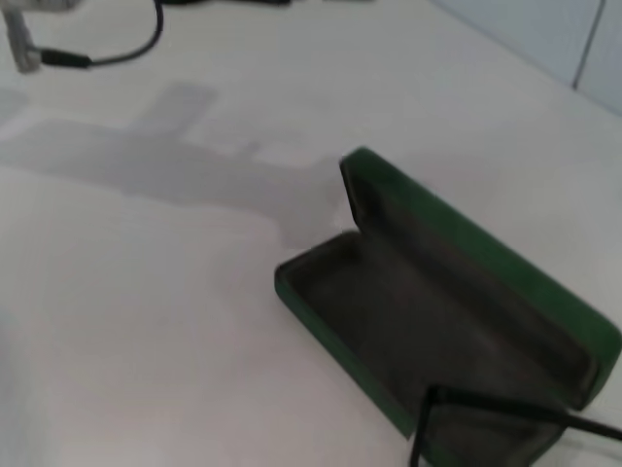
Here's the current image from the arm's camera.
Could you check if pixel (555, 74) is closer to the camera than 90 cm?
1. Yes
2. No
1.

